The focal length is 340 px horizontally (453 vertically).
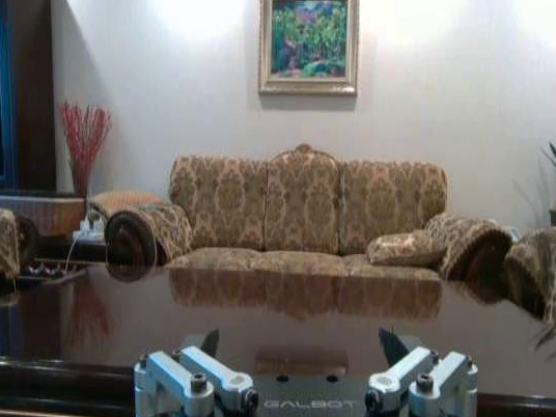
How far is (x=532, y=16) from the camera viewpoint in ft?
8.555

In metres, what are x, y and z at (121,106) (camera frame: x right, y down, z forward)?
(-1.350, -0.662, 2.958)

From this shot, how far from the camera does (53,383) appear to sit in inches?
28.54

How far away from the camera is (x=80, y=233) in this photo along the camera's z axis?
2.201m

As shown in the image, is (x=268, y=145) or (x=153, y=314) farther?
(x=268, y=145)

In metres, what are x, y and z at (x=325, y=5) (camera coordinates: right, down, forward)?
(0.381, -1.219, 2.748)

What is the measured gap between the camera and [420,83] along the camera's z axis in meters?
2.714

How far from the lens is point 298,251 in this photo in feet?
8.031

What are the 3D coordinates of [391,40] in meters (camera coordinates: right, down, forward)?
(0.911, -1.005, 2.724)

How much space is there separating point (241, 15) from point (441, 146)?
1.826 metres

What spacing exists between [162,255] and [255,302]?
1.081 meters

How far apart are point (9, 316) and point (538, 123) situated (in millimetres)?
3356

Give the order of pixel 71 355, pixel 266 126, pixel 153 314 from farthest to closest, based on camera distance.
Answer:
pixel 266 126 → pixel 153 314 → pixel 71 355

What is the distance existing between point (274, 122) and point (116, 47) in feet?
4.749

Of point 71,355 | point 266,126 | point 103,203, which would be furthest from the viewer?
point 266,126

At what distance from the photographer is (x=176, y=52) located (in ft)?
9.517

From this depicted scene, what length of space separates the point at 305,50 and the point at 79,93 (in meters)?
1.984

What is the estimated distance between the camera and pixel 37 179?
285.2 cm

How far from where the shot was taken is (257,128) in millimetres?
2860

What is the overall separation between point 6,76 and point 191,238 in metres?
1.682

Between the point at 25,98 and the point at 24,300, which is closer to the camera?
the point at 24,300

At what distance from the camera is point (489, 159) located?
8.798 ft
